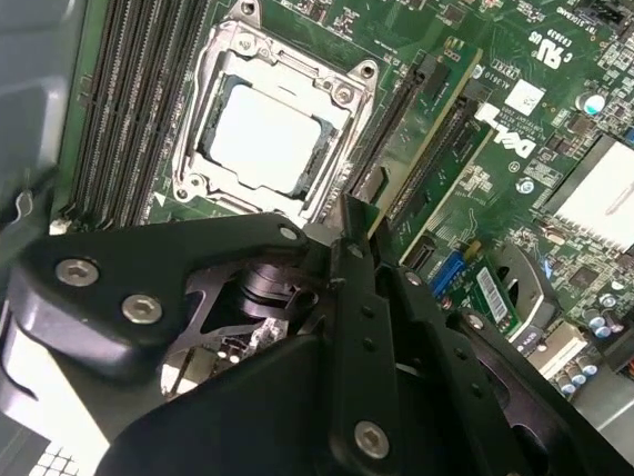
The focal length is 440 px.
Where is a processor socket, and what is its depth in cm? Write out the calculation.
Location: (274, 122)
Edge pixels: (194, 92), (357, 141)
Size in pixels = √((357 − 194)² + (141 − 92)²) = 170 px
Actual size ≈ 7.6 cm
Distance = focal length × actual size ÷ size in pixels = 440 × 7.6 ÷ 170 = 19.7 cm
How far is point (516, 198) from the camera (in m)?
0.22
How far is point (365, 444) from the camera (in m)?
0.06
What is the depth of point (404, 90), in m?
0.19
